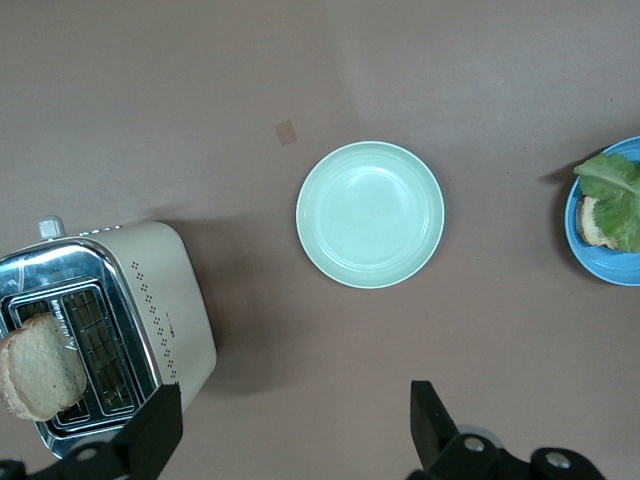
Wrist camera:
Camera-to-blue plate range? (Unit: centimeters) roughly 52.8 cm
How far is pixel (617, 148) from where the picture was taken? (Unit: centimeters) roughly 50.2 cm
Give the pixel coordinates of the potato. I don't see any potato in this image.
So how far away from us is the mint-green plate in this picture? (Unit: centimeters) roughly 53.8 cm
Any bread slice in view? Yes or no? yes
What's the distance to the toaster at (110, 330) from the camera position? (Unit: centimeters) roughly 39.9 cm
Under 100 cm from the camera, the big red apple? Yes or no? This photo doesn't show any big red apple.
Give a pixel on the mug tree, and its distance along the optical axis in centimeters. No mug tree in view, so I can't say.
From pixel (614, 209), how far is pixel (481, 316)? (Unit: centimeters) roughly 22.0 cm
